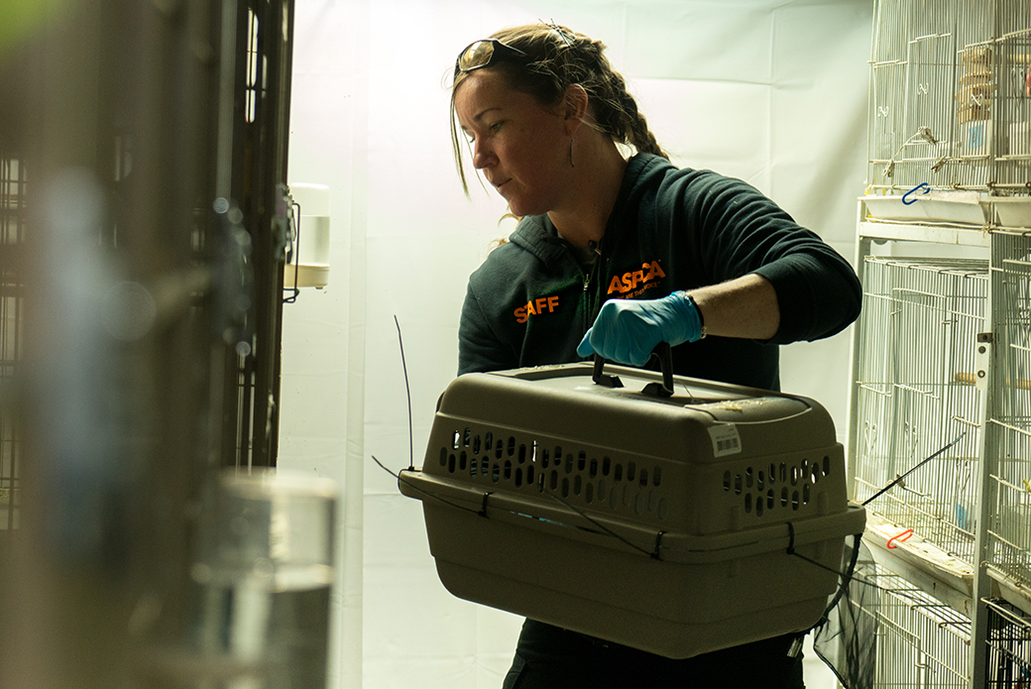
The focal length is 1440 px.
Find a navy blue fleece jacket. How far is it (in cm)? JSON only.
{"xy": [656, 265], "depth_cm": 182.8}
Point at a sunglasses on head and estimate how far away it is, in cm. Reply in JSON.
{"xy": [487, 55], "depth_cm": 189.3}
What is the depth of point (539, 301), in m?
1.907
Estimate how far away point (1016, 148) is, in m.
2.000
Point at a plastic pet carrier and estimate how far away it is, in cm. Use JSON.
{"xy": [638, 504], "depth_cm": 141.4}
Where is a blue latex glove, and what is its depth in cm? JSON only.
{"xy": [641, 328], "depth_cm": 158.1}
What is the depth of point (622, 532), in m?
1.411
